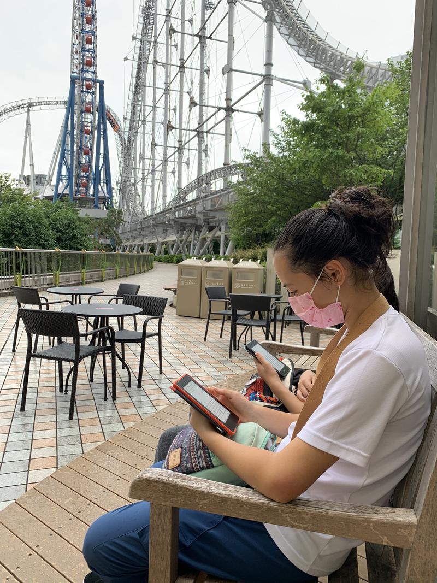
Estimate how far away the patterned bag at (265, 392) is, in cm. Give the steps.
Opposite edges: (241, 389), (295, 389)
Real size ≈ 25.9 cm
Size in pixels = 295 - 241 = 54 px
Focal length ≈ 430 px
Depth = focal length × real size / size in pixels = 430 × 25.9 / 54 = 206.2 cm
